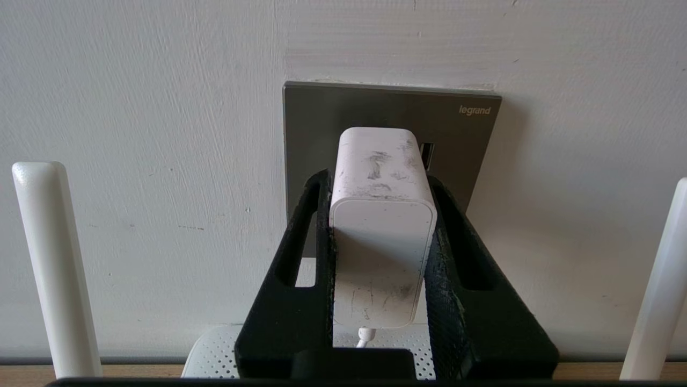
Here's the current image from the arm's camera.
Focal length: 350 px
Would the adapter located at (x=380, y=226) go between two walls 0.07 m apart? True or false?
true

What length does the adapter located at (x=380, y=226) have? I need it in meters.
~0.072 m

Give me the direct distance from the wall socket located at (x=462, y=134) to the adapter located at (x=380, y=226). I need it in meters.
~0.072 m

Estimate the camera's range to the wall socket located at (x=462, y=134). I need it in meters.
~0.148 m

